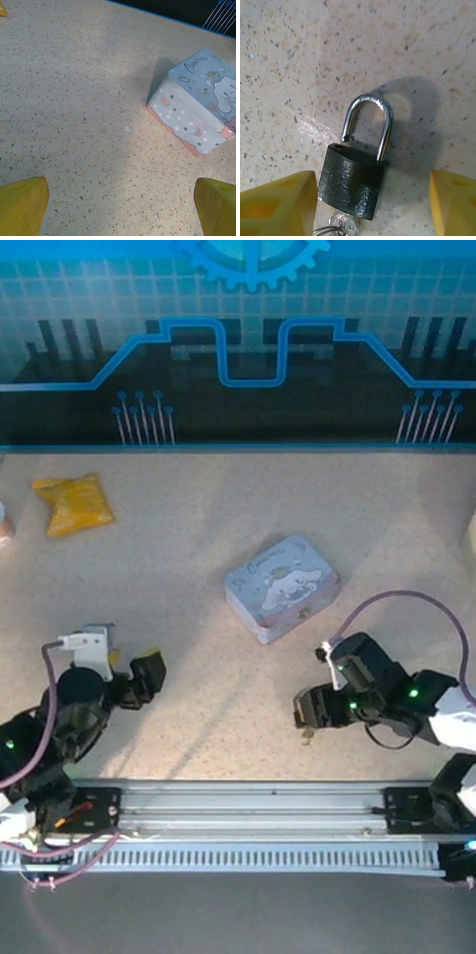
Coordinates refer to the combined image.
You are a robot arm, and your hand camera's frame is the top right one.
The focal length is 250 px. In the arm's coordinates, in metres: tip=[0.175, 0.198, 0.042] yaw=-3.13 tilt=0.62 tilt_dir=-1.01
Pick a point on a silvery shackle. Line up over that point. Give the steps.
Silvery shackle: at (368, 117)
Spot straight below the gripper: (395, 165)
Error right in the picture ≈ -0.014 m
Error up in the picture ≈ 0.023 m
Picture right, in the arm's axes = (cos(yaw), sin(yaw)) = (cos(-3.13), sin(-3.13)) = (-1.000, -0.012)
Picture up, in the arm's axes = (-sin(yaw), cos(yaw)) = (0.012, -1.000)
Move = error right · picture right + error up · picture up = -0.014 · (-1.000, -0.012) + 0.023 · (0.012, -1.000) = (0.014, -0.023) m
New position = tip + move = (0.175, 0.198) + (0.014, -0.023) = (0.189, 0.175) m
Length of the move = √(0.014² + (-0.023)²) = 0.027 m
Lined up before moving (within 0.02 m)? 0.027 ≥ 0.02, so no
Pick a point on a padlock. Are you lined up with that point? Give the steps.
Padlock: at (354, 180)
Spot straight below the gripper: (395, 165)
Error right in the picture ≈ -0.015 m
Error up in the picture ≈ -0.005 m
Picture right, in the arm's axes = (cos(yaw), sin(yaw)) = (cos(-3.13), sin(-3.13)) = (-1.000, -0.012)
Picture up, in the arm's axes = (-sin(yaw), cos(yaw)) = (0.012, -1.000)
Move = error right · picture right + error up · picture up = -0.015 · (-1.000, -0.012) + (-0.005) · (0.012, -1.000) = (0.015, 0.005) m
New position = tip + move = (0.175, 0.198) + (0.015, 0.005) = (0.190, 0.203) m
Length of the move = √(0.015² + 0.005²) = 0.016 m
Lined up (within 0.02 m)? 0.016 < 0.02, so yes
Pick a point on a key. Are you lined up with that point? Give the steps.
Key: at (345, 230)
Spot straight below the gripper: (395, 165)
Error right in the picture ≈ -0.027 m
Error up in the picture ≈ -0.037 m
Picture right, in the arm's axes = (cos(yaw), sin(yaw)) = (cos(-3.13), sin(-3.13)) = (-1.000, -0.012)
Picture up, in the arm's axes = (-sin(yaw), cos(yaw)) = (0.012, -1.000)
Move = error right · picture right + error up · picture up = -0.027 · (-1.000, -0.012) + (-0.037) · (0.012, -1.000) = (0.027, 0.037) m
New position = tip + move = (0.175, 0.198) + (0.027, 0.037) = (0.202, 0.235) m
Length of the move = √(0.027² + 0.037²) = 0.046 m
Lined up (within 0.02 m)? 0.046 ≥ 0.02, so no
